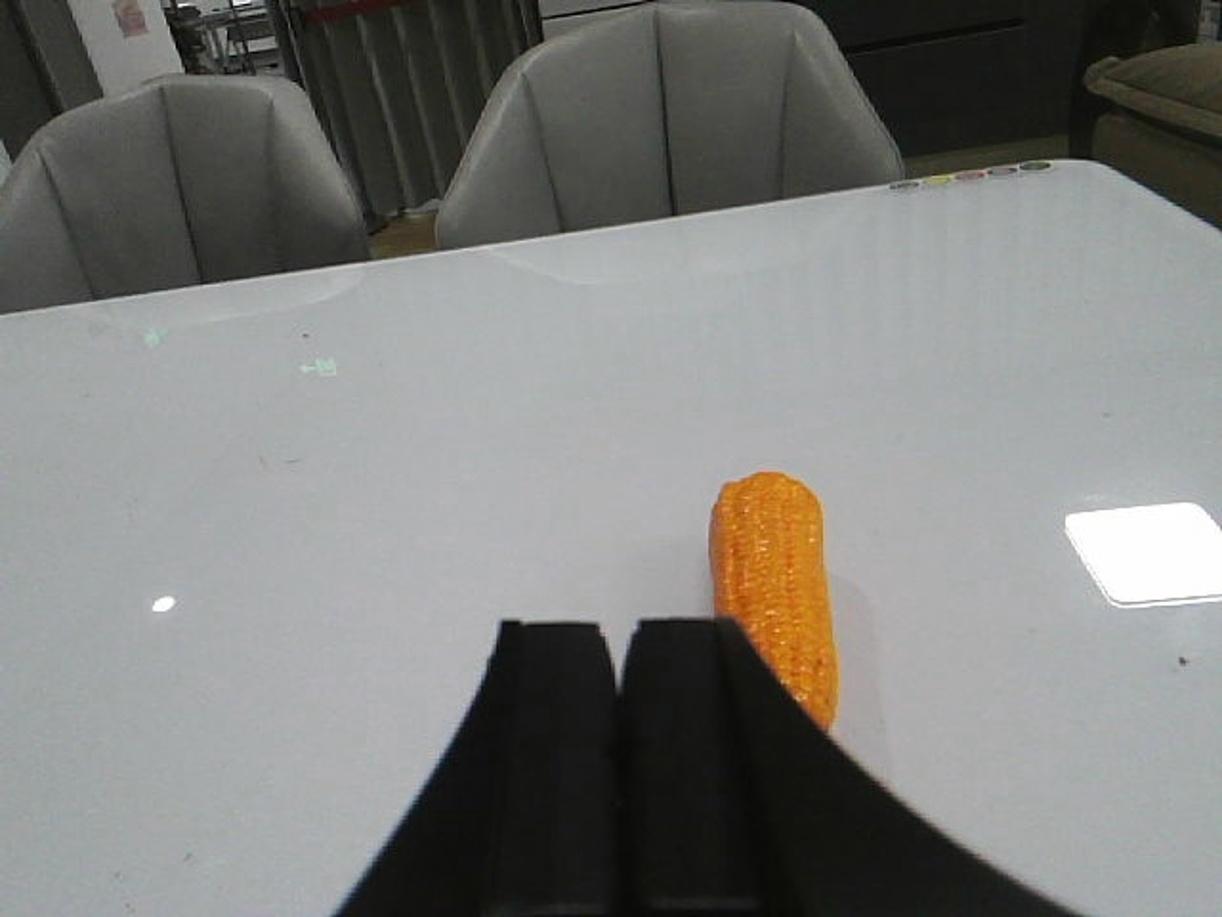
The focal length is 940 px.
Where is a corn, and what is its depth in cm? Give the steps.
Pixel: (776, 581)
Edges: (715, 609), (828, 598)
Apparent span = √((828 − 715)² + (609 − 598)²) = 114 px
Actual span ≈ 4.1 cm
Distance from the camera = focal length × actual span ÷ apparent span = 940 × 4.1 ÷ 114 = 33.8 cm
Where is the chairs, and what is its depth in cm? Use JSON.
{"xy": [671, 117], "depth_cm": 103.3}
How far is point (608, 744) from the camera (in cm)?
9.0
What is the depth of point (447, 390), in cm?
62.2
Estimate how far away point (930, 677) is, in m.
0.338
